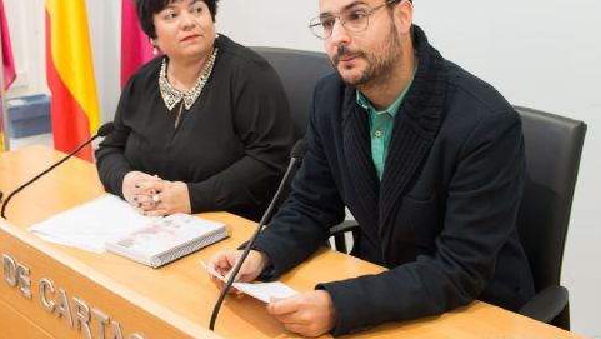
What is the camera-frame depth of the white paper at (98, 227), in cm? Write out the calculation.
Edge pixels: (29, 229), (152, 218)
Physical span parallel to the image plane ≈ 29.9 cm
Apparent span = √((152 - 29)² + (229 - 218)²) = 123 px
Focal length ≈ 730 px
Distance = focal length · physical span / apparent span = 730 · 29.9 / 123 = 177.5 cm
